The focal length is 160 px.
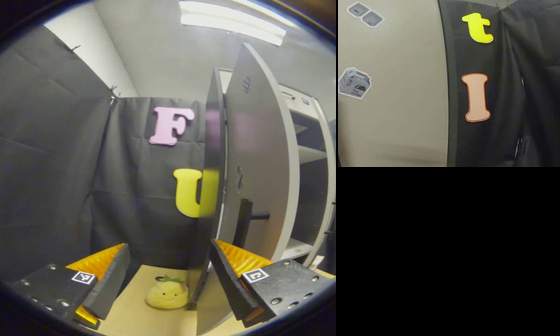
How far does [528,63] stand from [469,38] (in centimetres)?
39.7

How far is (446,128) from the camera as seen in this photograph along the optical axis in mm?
267

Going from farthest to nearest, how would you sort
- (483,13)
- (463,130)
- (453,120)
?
(483,13)
(463,130)
(453,120)

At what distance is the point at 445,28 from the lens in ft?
0.940

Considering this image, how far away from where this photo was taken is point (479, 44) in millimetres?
965

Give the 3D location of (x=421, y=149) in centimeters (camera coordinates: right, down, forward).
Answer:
(-4.4, 12.5, 23.9)

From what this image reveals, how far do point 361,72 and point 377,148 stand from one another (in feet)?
0.443

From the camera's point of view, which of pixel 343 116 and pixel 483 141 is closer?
pixel 343 116

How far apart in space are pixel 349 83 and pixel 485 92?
0.805m

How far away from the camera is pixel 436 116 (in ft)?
0.847

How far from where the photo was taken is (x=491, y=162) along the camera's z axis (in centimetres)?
85.3

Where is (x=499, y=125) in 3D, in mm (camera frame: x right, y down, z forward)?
(330, 272, 909)

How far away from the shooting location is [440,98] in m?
0.265

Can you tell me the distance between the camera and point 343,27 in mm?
193

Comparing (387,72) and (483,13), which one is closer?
(387,72)

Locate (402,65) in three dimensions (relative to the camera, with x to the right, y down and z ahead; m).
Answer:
(-0.072, -0.033, 0.237)

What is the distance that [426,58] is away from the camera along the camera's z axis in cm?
26.0

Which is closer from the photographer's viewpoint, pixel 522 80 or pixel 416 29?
pixel 416 29

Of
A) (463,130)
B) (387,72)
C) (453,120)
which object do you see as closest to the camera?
(387,72)

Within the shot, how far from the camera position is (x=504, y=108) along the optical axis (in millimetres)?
928

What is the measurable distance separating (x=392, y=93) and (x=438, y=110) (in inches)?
3.35

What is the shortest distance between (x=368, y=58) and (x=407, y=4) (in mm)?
148

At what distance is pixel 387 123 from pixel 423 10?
0.243 meters
